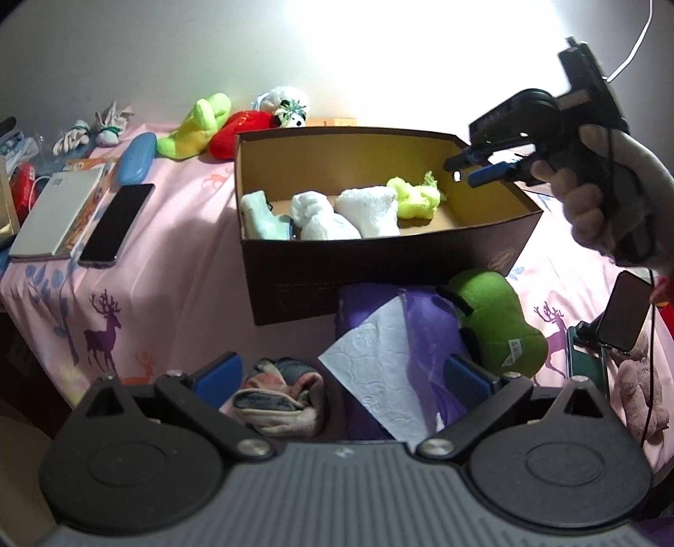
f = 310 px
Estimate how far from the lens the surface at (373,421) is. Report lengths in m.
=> Around 0.180 m.
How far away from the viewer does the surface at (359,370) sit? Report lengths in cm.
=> Around 19.9 cm.
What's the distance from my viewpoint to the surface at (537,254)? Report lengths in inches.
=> Around 16.4 in.
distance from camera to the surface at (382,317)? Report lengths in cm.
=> Around 22.6 cm.
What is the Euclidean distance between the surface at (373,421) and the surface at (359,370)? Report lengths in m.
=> Around 0.035 m.
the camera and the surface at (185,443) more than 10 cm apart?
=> No.
